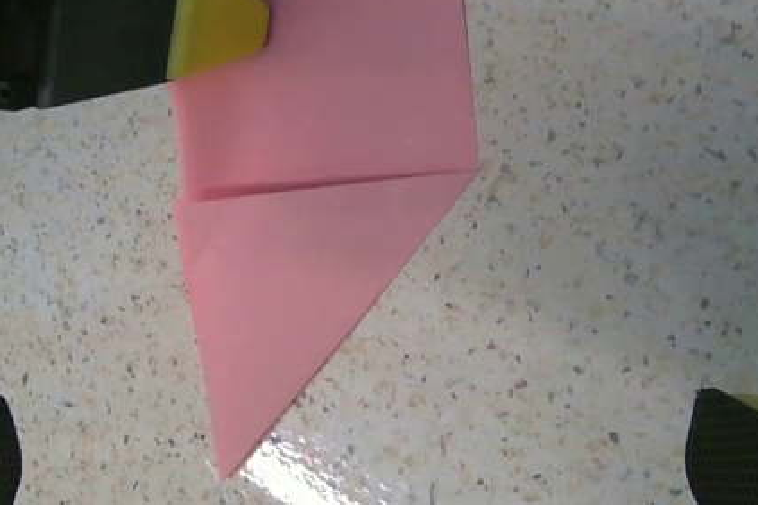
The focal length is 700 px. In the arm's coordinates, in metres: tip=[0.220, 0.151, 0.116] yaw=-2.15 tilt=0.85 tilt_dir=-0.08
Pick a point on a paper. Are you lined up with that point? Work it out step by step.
Paper: at (323, 92)
Spot straight below the gripper: (551, 391)
Error right in the picture ≈ -0.064 m
Error up in the picture ≈ 0.094 m
Picture right, in the arm's axes = (cos(yaw), sin(yaw)) = (cos(-2.15), sin(-2.15)) = (-0.547, -0.837)
Picture up, in the arm's axes = (-sin(yaw), cos(yaw)) = (0.837, -0.547)
Move = error right × picture right + error up × picture up = -0.064 × (-0.547, -0.837) + 0.094 × (0.837, -0.547) = (0.114, 0.002) m
New position = tip + move = (0.220, 0.151) + (0.114, 0.002) = (0.334, 0.153) m
Distance to move = √(0.114² + 0.002²) = 0.114 m
Lined up (within 0.02 m)? 0.114 ≥ 0.02, so no
